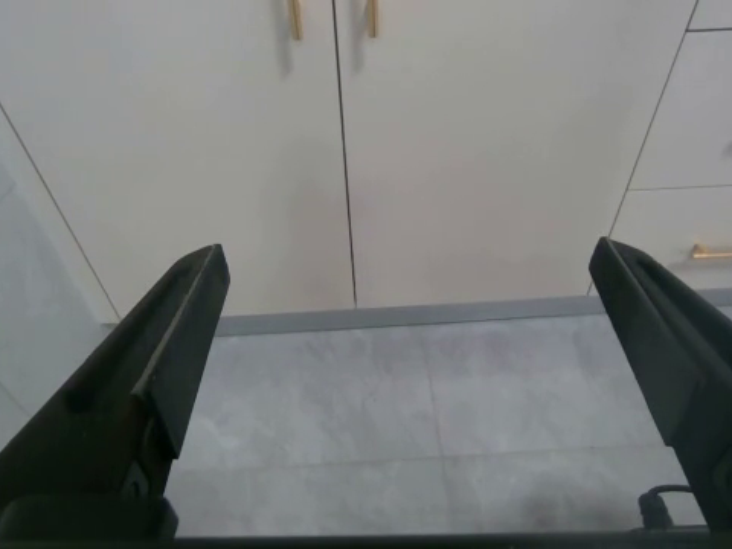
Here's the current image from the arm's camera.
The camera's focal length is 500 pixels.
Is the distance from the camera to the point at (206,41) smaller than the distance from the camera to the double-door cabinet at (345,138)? yes
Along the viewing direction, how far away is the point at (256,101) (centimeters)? 62.1 centimeters
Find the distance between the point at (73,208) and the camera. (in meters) 0.716 meters
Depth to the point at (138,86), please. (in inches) 23.6 inches
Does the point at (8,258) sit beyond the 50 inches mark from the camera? no
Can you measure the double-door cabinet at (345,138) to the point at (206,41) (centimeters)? 20.1 centimeters
